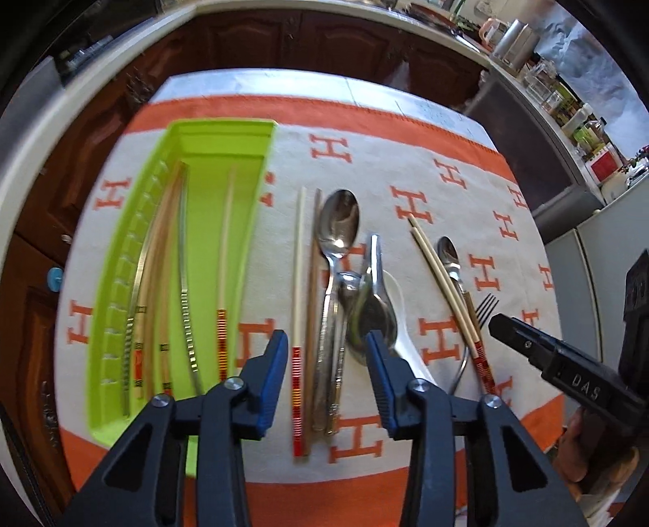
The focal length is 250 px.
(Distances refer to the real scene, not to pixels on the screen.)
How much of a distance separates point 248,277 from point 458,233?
237 millimetres

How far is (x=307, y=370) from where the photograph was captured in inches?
7.28

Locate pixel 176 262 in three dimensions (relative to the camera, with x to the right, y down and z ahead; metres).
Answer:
(-0.127, -0.012, 0.191)

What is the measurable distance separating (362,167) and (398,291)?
149 mm

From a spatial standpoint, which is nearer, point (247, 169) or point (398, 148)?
point (247, 169)

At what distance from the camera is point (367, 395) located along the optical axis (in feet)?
0.614

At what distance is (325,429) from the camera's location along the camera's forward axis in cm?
17.2

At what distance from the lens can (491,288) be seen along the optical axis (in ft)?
0.814

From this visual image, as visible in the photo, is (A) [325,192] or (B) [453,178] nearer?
(A) [325,192]

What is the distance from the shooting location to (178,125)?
0.631ft

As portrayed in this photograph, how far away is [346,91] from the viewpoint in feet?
1.093

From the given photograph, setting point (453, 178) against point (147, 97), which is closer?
point (453, 178)

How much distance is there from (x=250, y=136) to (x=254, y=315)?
0.176 meters

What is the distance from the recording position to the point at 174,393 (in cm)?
15.6

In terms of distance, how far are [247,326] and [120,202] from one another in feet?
0.663

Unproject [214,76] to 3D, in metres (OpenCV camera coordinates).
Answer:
(-0.191, -0.349, 0.303)

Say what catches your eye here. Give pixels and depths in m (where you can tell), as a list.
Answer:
- white spoon (405,344): 0.192 m
- lime green tray (259,163)
- loose chopstick (298,284): 0.206 m

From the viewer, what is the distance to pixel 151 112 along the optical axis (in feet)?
0.812
